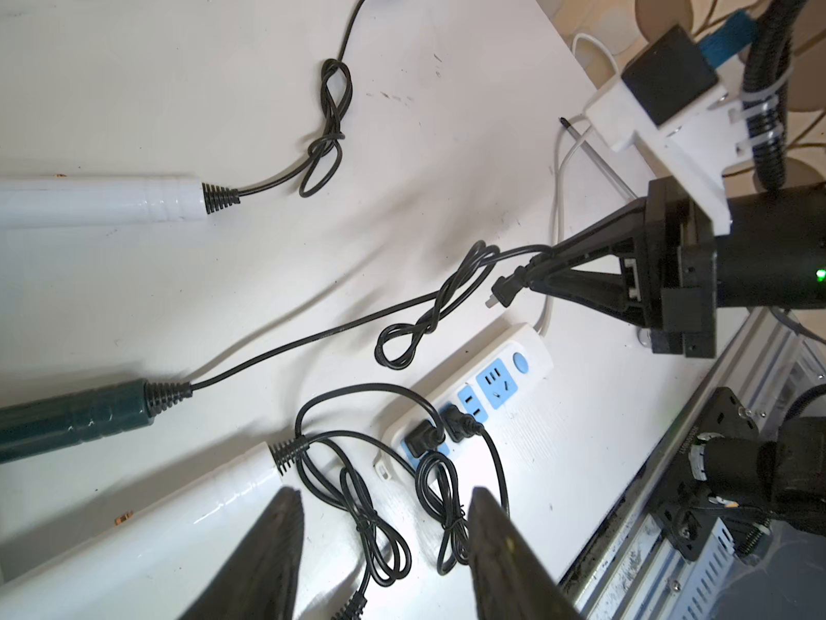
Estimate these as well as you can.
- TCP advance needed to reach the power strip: 211 millimetres
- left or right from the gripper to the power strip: Right
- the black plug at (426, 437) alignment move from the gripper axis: Right 32 millimetres, down 114 millimetres
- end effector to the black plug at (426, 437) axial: 132 millimetres
